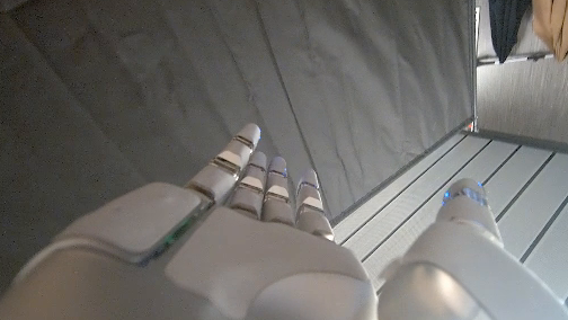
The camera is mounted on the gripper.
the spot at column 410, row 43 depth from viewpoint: 77.5 cm.
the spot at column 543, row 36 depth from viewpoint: 122.9 cm.
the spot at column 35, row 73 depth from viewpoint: 44.5 cm.
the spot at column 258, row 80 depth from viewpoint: 60.4 cm.
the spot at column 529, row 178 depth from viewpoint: 135.7 cm.
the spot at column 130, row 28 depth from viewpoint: 48.0 cm.
